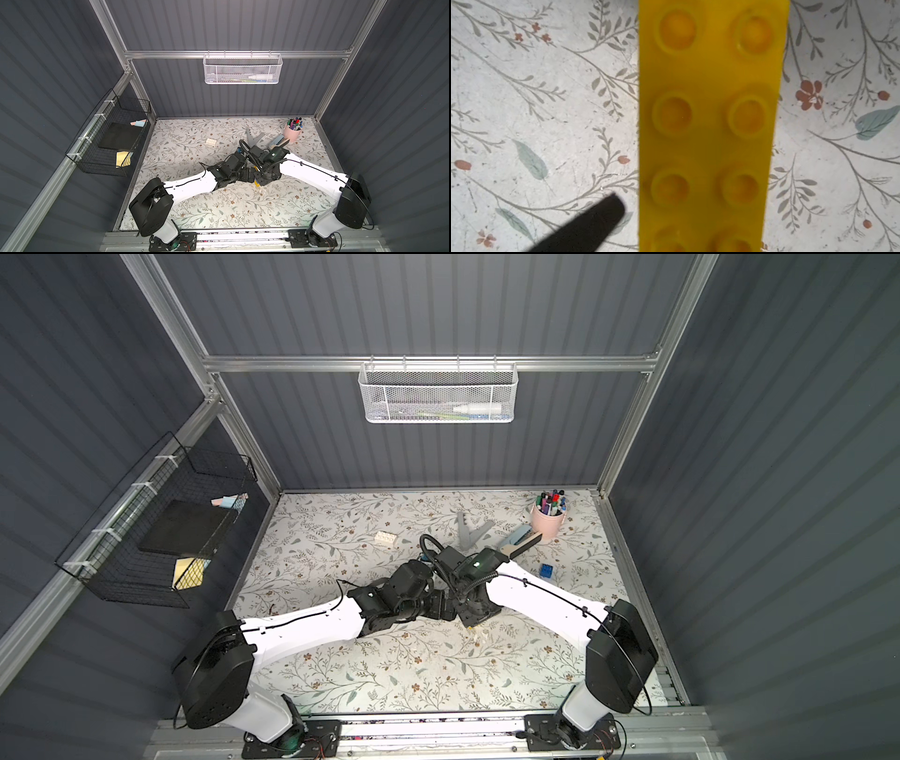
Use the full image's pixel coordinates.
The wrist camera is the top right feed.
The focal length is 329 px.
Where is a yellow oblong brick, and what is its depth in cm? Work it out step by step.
Location: (710, 127)
Edge pixels: (639, 129), (773, 129)
Span in the image = 773 - 639 = 134 px
Physical span: about 3.2 cm
Distance from the camera = focal length * physical span / span in the image = 329 * 3.2 / 134 = 7.9 cm
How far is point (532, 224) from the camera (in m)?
0.198
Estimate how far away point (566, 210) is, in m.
0.199
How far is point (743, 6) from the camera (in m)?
0.071
